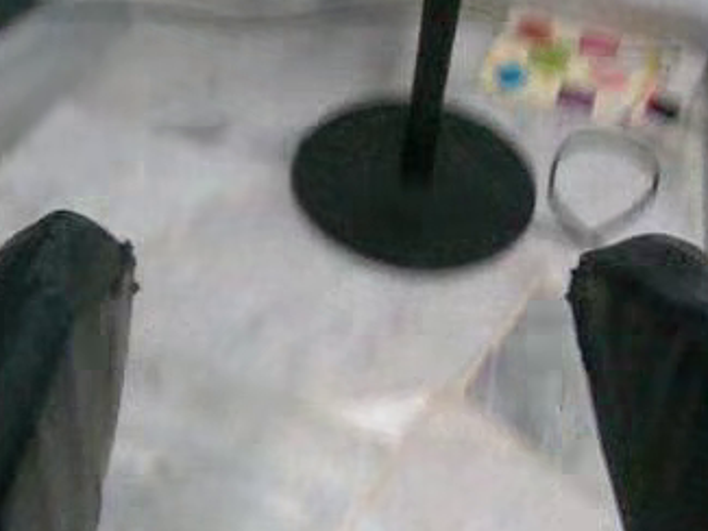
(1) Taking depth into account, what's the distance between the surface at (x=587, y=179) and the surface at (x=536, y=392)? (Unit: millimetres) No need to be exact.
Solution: 306 mm.
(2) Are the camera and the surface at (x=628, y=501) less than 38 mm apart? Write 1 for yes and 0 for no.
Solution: 0
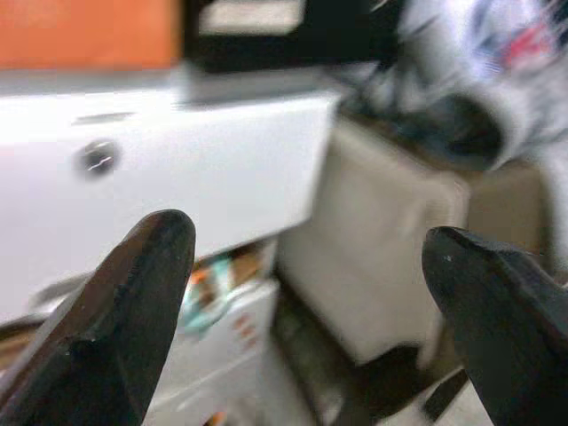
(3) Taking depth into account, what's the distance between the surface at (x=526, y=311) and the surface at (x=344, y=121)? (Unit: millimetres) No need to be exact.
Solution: 314 mm.
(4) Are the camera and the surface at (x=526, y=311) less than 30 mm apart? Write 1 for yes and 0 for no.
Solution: 0
